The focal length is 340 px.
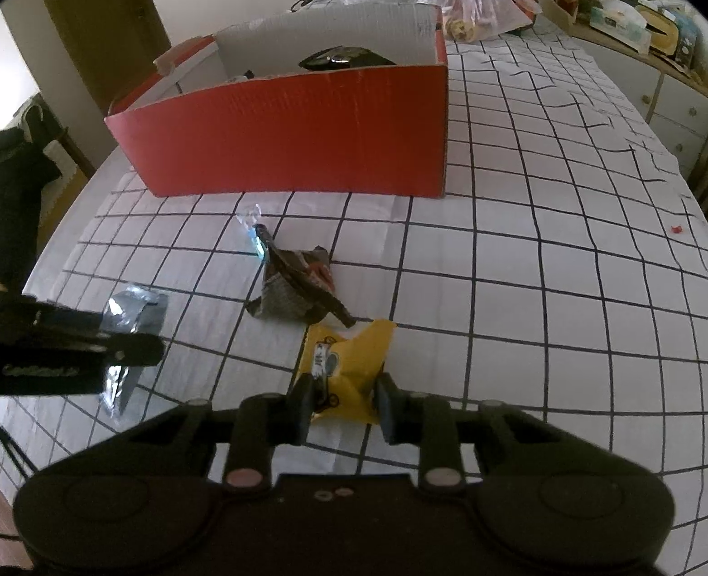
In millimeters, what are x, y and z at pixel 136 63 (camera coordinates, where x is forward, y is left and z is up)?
(1683, 1585, 1681)

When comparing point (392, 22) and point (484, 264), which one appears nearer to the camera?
point (484, 264)

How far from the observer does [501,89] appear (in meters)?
0.341

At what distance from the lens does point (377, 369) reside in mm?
136

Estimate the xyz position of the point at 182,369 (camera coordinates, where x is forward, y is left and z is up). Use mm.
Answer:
(196, 112, -52)

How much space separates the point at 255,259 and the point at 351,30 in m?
0.290

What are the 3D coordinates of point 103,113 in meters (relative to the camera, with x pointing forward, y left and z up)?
(1.539, 1.628, 1.175)

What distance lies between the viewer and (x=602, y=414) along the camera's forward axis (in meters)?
0.146

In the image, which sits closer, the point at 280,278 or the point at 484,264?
the point at 280,278

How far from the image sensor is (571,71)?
14.96 inches

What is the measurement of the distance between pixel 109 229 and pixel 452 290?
1.129 ft

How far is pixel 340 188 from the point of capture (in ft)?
0.841

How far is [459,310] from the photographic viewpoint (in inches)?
7.67

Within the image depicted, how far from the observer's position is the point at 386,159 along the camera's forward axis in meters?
0.221

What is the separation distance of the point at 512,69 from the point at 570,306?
0.373 m

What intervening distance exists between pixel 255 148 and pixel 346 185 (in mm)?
75

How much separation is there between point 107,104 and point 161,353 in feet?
7.955

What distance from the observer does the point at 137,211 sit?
0.978 ft

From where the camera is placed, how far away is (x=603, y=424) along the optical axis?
143mm

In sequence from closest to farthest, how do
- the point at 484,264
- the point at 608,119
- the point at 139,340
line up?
the point at 139,340 → the point at 484,264 → the point at 608,119

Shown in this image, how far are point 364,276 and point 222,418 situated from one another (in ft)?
0.479

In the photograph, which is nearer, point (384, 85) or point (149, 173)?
point (384, 85)

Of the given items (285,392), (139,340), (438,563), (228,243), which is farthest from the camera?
(228,243)
